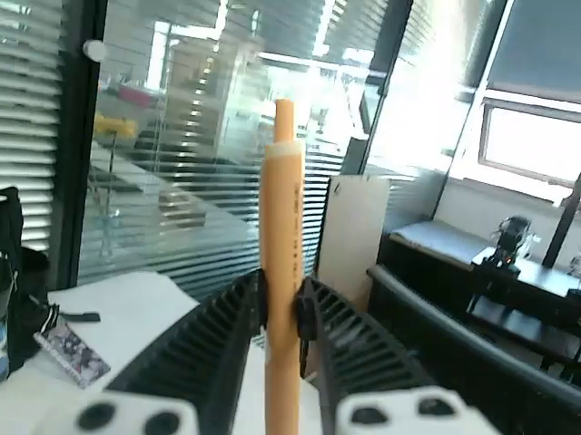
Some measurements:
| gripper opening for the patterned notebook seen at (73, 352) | 0.047 m |
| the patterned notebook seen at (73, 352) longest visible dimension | 0.102 m |
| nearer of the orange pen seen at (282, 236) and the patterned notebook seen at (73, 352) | the orange pen |
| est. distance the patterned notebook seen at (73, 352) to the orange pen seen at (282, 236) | 0.597 m |
